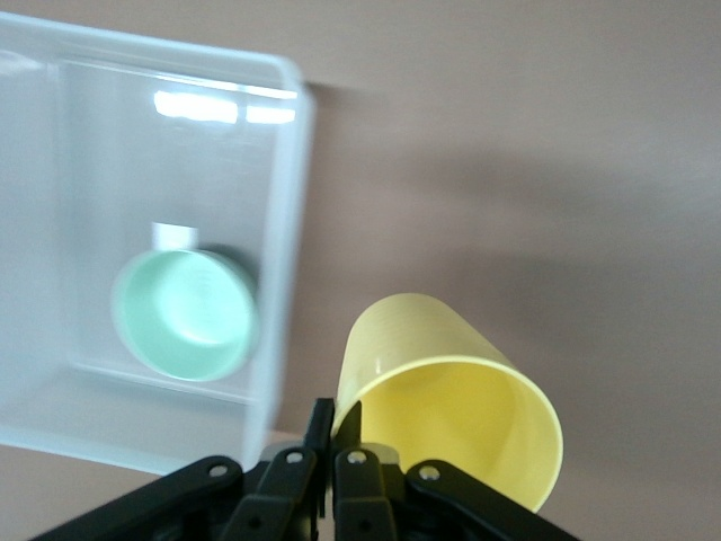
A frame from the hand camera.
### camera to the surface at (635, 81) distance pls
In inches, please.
13.1 inches, roughly.

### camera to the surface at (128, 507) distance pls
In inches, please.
3.7 inches, roughly.

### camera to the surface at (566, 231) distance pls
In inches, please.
14.5 inches, roughly.

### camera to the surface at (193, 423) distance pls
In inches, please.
16.0 inches, roughly.

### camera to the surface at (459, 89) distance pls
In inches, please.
13.5 inches, roughly.

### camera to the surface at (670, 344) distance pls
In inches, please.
15.3 inches, roughly.

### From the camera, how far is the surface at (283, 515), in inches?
I'd estimate 3.5 inches.

